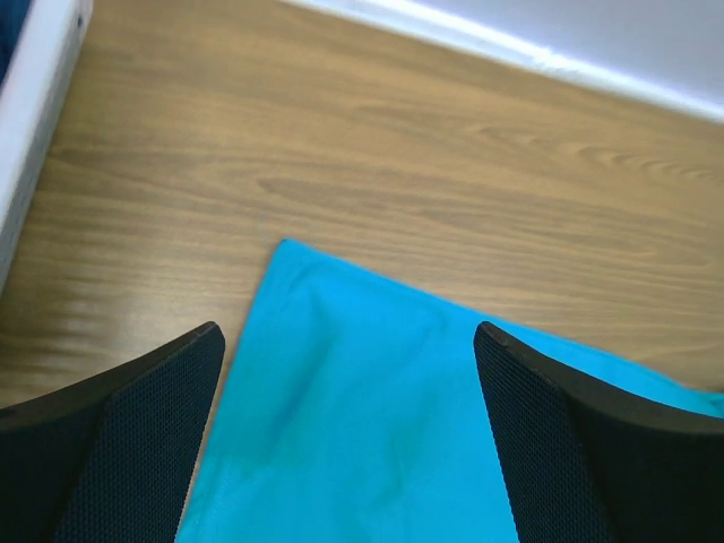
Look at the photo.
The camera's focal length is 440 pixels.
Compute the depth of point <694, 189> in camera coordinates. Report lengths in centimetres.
about 39.4 centimetres
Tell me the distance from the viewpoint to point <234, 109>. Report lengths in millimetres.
about 295 millimetres
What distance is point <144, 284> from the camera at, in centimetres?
about 26.6 centimetres
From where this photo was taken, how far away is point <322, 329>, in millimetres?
about 288 millimetres
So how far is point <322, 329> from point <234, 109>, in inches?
about 6.2 inches
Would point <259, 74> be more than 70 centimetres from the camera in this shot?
no
